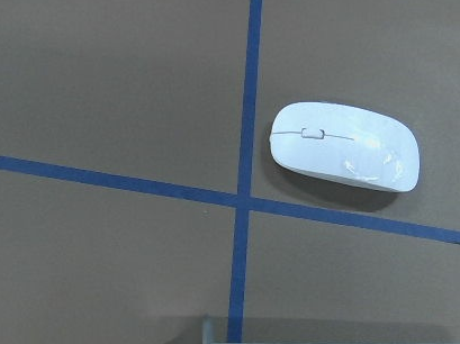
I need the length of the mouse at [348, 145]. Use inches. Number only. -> 4.3
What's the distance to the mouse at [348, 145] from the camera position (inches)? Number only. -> 14.6
